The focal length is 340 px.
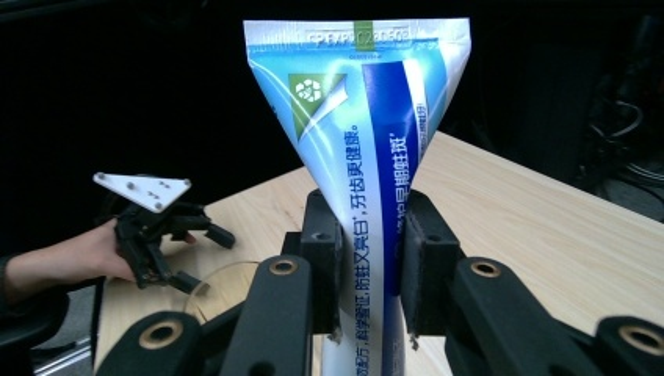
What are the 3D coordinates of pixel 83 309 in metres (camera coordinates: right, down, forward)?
(-0.941, 0.462, 1.283)

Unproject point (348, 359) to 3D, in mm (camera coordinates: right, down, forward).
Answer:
(5, 46, 91)

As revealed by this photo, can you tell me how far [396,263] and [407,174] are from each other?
24 millimetres

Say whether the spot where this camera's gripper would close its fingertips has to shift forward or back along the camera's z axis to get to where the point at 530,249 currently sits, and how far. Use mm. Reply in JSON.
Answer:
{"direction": "forward", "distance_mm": 263}

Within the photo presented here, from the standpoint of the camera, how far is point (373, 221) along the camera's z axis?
87mm

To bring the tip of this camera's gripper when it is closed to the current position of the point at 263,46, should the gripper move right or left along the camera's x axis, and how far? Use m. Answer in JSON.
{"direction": "left", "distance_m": 0.026}

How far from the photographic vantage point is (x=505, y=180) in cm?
48.5

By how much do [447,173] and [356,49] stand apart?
47.6 cm

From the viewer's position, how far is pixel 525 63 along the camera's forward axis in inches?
49.78

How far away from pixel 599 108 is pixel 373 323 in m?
1.523

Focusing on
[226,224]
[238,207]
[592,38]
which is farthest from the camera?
[592,38]

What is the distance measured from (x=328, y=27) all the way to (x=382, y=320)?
0.258 ft

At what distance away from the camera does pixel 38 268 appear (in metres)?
0.376

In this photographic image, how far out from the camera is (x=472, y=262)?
7.3 centimetres

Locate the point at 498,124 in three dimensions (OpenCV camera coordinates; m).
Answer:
(0.715, -0.270, 1.449)

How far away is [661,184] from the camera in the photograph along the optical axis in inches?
51.99

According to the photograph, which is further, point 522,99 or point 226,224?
point 522,99

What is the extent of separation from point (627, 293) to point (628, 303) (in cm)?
1.1

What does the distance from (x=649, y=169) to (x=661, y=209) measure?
0.615 ft

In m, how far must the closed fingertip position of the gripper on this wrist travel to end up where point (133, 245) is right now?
0.349

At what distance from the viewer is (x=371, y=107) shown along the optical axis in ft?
0.279

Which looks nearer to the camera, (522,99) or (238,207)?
(238,207)

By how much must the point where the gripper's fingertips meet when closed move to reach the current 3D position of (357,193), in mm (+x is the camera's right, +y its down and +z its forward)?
(-2, -5, -26)

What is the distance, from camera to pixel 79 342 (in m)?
1.159

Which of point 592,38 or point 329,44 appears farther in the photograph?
point 592,38

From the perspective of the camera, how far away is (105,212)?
415 mm

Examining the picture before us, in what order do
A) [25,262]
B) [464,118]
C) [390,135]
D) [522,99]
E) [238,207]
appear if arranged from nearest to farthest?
[390,135], [25,262], [238,207], [522,99], [464,118]
